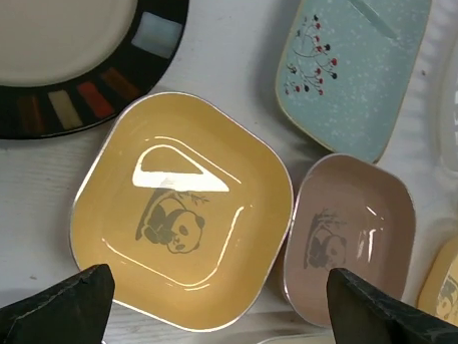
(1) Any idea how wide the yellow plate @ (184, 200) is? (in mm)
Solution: Approx. 142 mm.
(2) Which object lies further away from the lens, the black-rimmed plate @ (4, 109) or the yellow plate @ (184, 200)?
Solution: The yellow plate.
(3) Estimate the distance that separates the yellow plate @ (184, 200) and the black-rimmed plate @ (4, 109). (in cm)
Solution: Approx. 12.8 cm.
